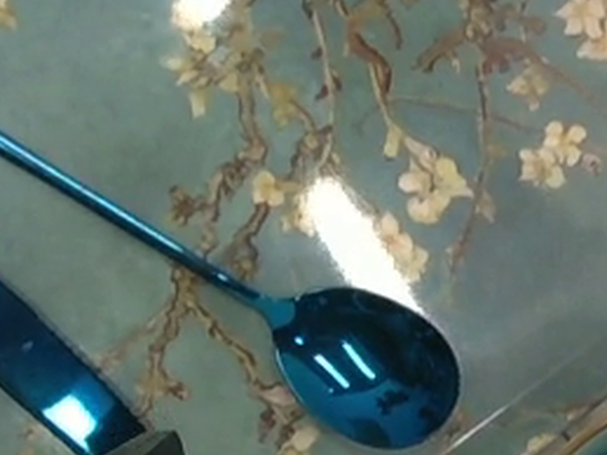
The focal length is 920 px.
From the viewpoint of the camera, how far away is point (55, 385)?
25.4 cm

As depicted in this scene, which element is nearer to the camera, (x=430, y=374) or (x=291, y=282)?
(x=430, y=374)

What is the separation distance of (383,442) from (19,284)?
0.10 m

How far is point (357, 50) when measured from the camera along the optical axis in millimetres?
269

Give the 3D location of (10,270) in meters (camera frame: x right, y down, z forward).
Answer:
(-0.075, 0.012, 0.258)

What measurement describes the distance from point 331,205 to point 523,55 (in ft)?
0.24

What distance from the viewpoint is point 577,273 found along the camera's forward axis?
27.6 centimetres

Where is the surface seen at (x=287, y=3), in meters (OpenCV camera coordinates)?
(-0.003, -0.061, 0.267)

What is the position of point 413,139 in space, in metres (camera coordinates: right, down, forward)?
(0.032, -0.025, 0.270)

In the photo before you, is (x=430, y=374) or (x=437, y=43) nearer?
(x=430, y=374)

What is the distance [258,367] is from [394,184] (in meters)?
0.07

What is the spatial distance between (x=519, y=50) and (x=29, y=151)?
0.14 metres

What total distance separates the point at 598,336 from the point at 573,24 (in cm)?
9.6

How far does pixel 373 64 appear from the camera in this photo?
0.883 feet

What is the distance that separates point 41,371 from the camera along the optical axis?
0.26 m

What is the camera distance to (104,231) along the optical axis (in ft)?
0.85

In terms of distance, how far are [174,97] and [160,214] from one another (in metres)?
0.03

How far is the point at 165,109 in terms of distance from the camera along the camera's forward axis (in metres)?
0.26

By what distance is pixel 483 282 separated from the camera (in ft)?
0.89

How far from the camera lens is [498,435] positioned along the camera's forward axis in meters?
0.27
